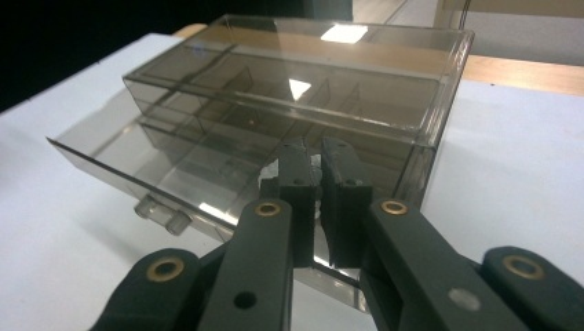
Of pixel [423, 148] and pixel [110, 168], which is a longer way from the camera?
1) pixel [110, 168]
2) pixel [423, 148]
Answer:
1
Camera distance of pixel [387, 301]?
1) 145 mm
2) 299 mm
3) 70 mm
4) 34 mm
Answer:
3
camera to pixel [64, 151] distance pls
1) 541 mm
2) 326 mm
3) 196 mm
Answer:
3
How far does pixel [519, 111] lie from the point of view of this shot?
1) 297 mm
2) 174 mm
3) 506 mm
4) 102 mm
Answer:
1
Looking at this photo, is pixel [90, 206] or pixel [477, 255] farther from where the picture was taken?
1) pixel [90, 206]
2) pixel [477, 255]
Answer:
1
